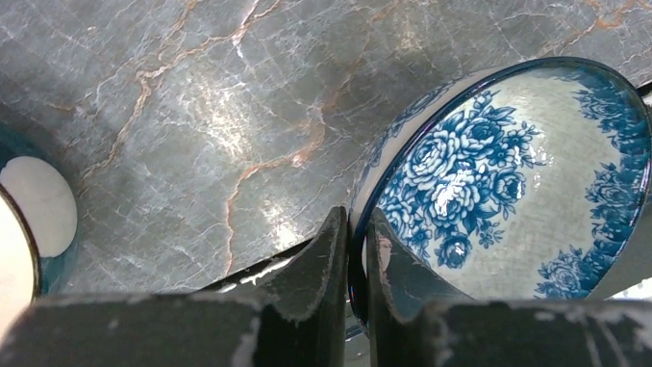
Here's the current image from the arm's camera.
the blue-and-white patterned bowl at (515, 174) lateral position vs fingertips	right: 7cm
